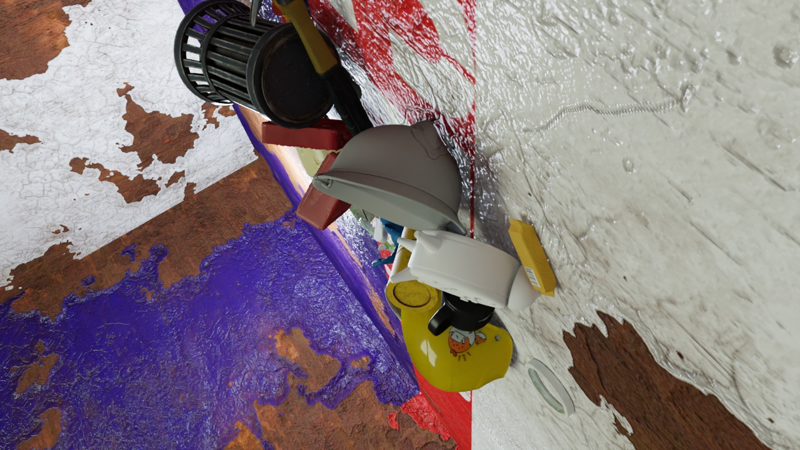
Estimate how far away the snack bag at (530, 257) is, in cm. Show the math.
Edge pixels: (517, 219), (551, 296)
True size ≈ 8.9 cm
Size in pixels = √((551 − 517)² + (296 − 219)²) = 84 px
Focal length ≈ 570 px
Depth = focal length × true size ÷ size in pixels = 570 × 8.9 ÷ 84 = 60.4 cm
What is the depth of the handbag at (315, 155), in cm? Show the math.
Edge pixels: (342, 122), (302, 166)
True size ≈ 12.1 cm
Size in pixels = √((342 − 302)² + (166 − 122)²) = 59 px
Depth = focal length × true size ÷ size in pixels = 570 × 12.1 ÷ 59 = 116.9 cm
